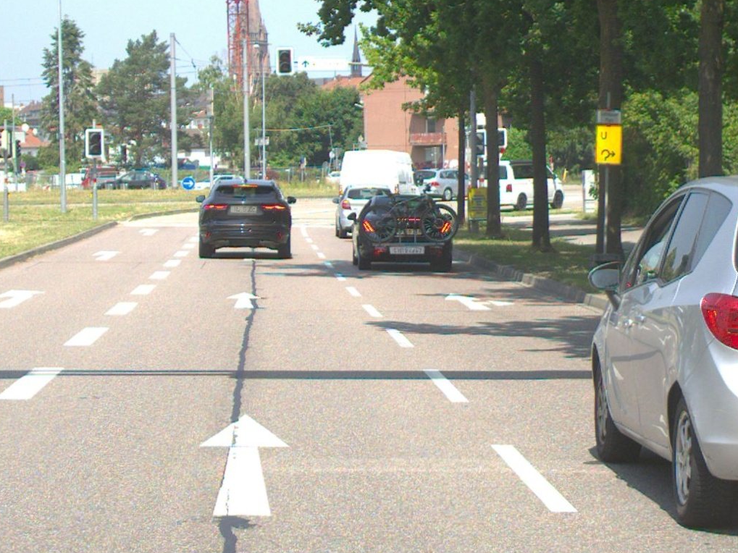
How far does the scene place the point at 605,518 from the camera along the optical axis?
11464 mm

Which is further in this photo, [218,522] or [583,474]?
[583,474]

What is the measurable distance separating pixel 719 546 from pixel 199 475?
3387mm

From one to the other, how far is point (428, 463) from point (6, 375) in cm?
663

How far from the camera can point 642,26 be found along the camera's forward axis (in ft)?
136

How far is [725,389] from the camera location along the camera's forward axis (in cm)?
1019

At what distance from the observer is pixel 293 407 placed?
55.2ft

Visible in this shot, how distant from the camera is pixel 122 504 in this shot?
1178 centimetres

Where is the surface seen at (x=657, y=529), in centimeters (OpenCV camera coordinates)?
(129, 112, 1110)

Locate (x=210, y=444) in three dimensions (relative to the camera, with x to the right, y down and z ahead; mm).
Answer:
(-923, 970, 14478)

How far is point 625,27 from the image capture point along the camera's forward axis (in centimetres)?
4160

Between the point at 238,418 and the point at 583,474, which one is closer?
the point at 583,474

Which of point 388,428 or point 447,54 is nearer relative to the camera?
point 388,428

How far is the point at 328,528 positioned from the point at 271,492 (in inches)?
49.1

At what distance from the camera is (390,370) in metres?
20.1

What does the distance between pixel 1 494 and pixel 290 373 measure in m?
7.70

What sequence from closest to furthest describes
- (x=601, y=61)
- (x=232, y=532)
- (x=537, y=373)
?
(x=232, y=532)
(x=537, y=373)
(x=601, y=61)

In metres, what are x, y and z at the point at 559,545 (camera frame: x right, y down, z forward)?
(0.80, 1.13, 10.50)

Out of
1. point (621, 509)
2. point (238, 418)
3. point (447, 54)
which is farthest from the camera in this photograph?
point (447, 54)

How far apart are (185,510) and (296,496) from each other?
699 millimetres

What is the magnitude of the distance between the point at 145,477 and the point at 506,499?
74.7 inches

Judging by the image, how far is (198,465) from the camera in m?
13.3

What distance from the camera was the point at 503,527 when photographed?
11009mm
